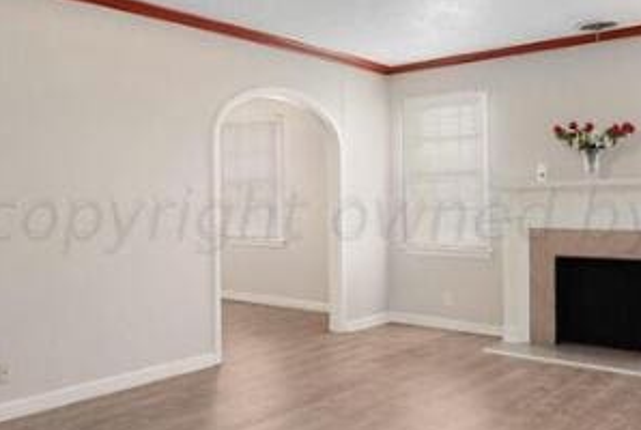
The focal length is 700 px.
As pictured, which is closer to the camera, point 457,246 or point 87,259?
point 87,259

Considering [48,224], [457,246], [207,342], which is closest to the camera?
[48,224]

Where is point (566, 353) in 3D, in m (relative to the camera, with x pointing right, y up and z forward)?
(1.97, -1.12, 5.80)

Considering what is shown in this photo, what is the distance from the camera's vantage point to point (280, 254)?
8531 millimetres

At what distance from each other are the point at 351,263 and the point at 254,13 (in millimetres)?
2767

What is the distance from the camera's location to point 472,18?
5.36 m

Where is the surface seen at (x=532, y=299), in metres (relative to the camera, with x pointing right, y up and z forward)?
(1.82, -0.74, 6.23)

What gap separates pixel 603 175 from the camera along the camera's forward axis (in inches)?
238

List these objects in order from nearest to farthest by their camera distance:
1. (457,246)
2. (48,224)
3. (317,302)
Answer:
(48,224) < (457,246) < (317,302)

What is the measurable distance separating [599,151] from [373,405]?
3.04m

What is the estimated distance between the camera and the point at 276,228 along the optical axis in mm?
8575

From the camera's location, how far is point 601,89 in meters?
6.05

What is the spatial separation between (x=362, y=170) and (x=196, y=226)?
224 cm

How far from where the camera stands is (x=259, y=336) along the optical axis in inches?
262

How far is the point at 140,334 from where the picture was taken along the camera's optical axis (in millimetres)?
4867

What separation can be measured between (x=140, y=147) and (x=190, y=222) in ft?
2.33

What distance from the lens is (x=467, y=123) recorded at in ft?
22.4

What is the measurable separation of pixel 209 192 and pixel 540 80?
314cm

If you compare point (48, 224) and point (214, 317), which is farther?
point (214, 317)

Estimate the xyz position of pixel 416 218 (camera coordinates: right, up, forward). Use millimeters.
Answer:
(960, -34, 7230)

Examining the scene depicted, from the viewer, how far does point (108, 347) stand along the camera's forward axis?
4.65m

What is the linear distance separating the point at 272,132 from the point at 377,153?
1861mm

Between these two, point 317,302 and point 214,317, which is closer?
point 214,317
